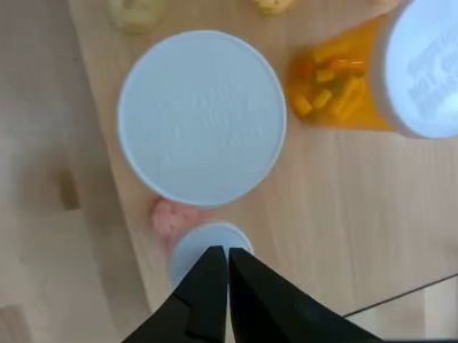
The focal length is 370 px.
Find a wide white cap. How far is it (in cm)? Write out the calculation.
Location: (200, 117)
Endpoints: (174, 199), (229, 34)
Apparent size = sqrt((229 - 174)^2 + (199 - 34)^2) = 174 px
Real size: about 4.3 cm
Distance from the camera = focal length * real size / apparent size = 370 * 4.3 / 174 = 9.1 cm
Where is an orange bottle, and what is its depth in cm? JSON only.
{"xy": [396, 75], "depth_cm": 10.5}
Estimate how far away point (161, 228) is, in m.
0.165
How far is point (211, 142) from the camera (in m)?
0.094
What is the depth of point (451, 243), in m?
0.212
